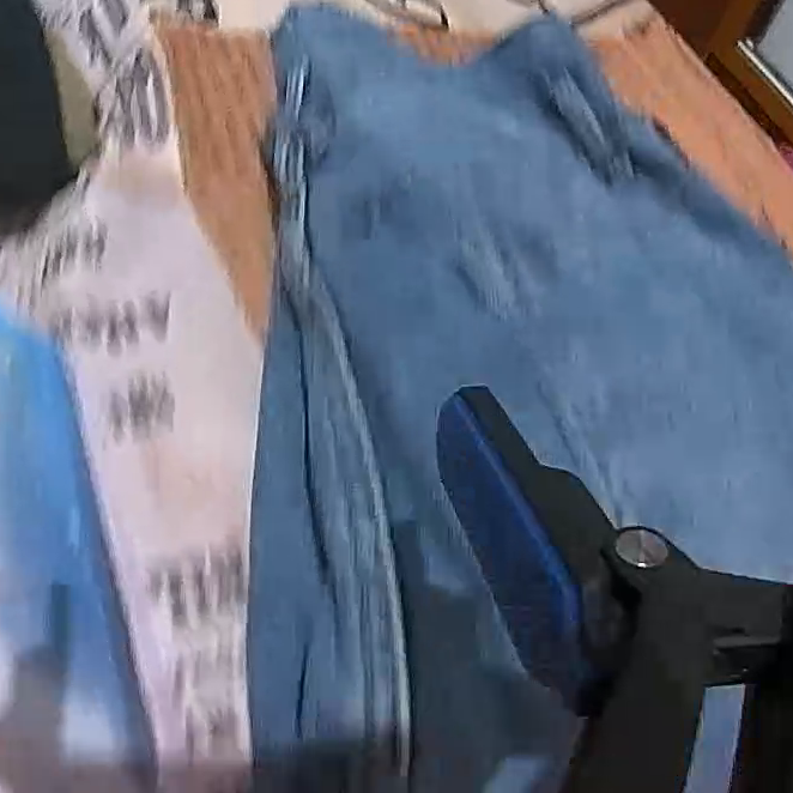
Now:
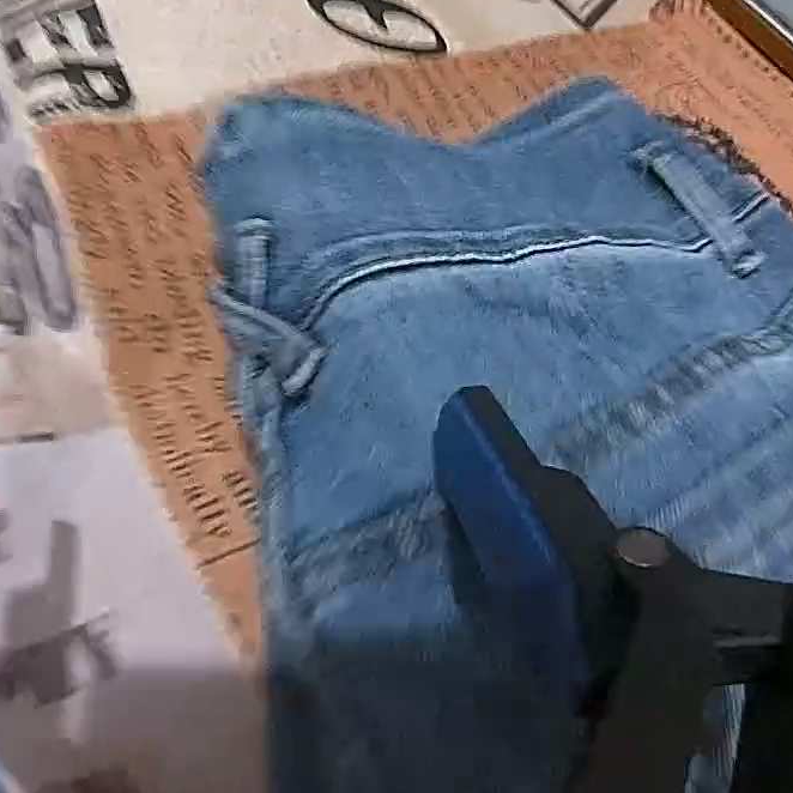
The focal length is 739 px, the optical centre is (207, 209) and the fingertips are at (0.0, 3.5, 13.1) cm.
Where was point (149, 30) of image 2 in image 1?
out of view
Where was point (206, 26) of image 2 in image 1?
out of view
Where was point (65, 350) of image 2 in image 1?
[156, 160]
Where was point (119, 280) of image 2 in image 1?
[197, 124]
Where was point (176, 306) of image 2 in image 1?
[234, 145]
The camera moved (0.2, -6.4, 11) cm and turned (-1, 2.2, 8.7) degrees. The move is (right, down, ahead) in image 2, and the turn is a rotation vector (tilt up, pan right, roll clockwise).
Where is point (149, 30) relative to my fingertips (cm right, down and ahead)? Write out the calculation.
Same point in image 1: out of view, so can't triangulate
Depth by eye ~ 28.4 cm
Right of the camera = (x - centre x) * depth / focal length = (149 - 207) * 28.4 / 739 = -2.2 cm
Down from the camera = (y - centre y) * depth / focal length = (30 - 209) * 28.4 / 739 = -6.9 cm
From the fingertips = (right, down, depth) - fingertips = (-2.2, -6.9, 28.4) - (0.0, 3.5, 13.1) = (-2.2, -10.4, 15.3) cm
Between the fingers? no
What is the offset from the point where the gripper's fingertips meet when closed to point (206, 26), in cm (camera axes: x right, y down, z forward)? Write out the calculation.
Same point in image 1: out of view, so can't triangulate
Depth by eye ~ 28.8 cm
Right of the camera ~ 0.0 cm
Down from the camera ~ -7.3 cm
From the fingertips = (right, down, depth) - fingertips = (0.0, -7.3, 28.8) - (0.0, 3.5, 13.1) = (0.0, -10.8, 15.7) cm
Between the fingers? no
